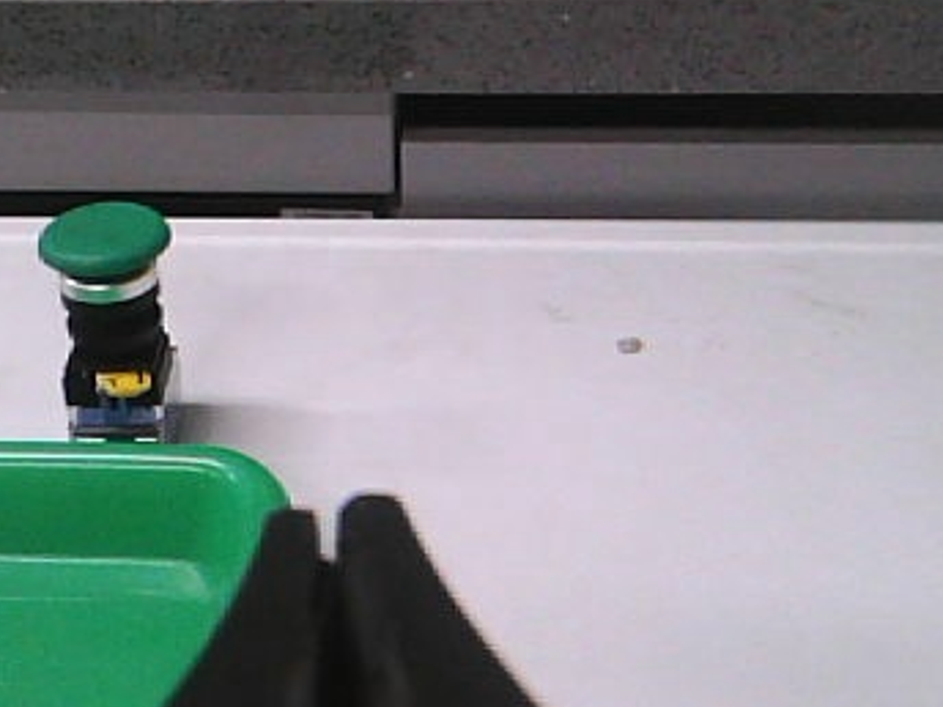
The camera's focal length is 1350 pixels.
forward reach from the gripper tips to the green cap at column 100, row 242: 0.266 m
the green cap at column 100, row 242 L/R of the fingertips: Left
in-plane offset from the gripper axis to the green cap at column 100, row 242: 0.069 m to the left; 0.067 m down
